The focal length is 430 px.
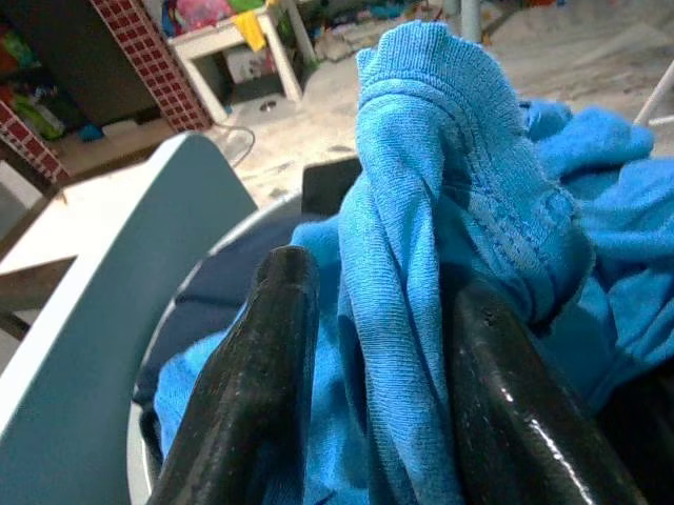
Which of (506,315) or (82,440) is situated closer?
(506,315)

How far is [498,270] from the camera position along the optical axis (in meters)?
0.10

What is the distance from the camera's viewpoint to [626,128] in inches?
9.26

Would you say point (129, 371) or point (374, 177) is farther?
point (129, 371)

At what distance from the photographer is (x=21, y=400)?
0.777ft

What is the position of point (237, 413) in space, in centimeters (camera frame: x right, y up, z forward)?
(-1.4, -2.2, 5.9)

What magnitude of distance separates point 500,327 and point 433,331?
0.01m

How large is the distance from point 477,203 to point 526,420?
0.178 ft

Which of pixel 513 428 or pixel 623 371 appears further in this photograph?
pixel 623 371

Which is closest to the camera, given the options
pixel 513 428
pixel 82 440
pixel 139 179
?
pixel 513 428

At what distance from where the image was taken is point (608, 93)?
1263 millimetres

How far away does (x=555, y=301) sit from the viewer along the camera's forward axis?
0.10 metres

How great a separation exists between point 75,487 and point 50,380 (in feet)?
0.22

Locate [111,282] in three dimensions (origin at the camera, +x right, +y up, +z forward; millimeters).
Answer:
(-161, -23, 303)

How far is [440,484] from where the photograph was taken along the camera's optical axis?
67 mm

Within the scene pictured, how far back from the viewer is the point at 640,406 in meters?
0.17

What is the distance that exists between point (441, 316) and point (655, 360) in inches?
6.22

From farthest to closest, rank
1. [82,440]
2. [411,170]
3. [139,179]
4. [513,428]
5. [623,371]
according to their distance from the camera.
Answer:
1. [139,179]
2. [82,440]
3. [623,371]
4. [411,170]
5. [513,428]

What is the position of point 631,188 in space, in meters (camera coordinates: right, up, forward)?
(0.143, 0.030, 0.205)

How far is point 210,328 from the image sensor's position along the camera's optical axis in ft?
0.74

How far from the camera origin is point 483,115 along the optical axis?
3.82 inches

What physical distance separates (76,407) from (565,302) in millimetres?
281

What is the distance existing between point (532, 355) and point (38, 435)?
280 millimetres
